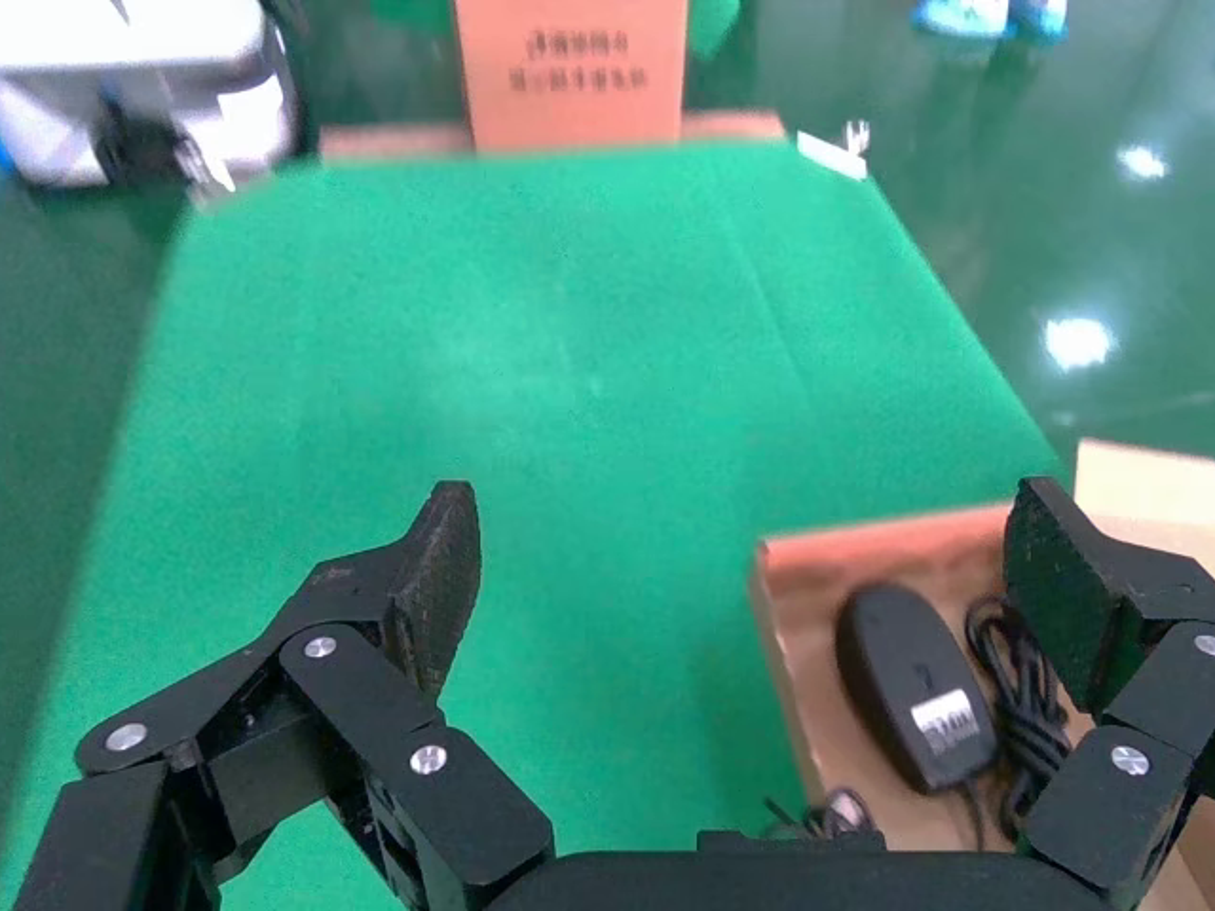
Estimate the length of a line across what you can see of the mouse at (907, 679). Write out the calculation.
Physical size ≈ 10.3 cm
Edge pixels: (856, 589), (968, 785)
Size in pixels = √((968 - 856)² + (785 - 589)²) = 226 px
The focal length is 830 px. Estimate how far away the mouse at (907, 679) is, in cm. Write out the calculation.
Distance from the camera = focal length · physical size / size in pixels = 830 · 10.3 / 226 = 37.8 cm
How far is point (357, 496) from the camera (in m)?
0.503
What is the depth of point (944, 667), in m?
0.394
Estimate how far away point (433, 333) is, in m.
0.604
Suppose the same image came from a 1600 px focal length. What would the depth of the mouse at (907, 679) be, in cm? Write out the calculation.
Distance from the camera = focal length · physical size / size in pixels = 1600 · 10.3 / 226 = 72.9 cm
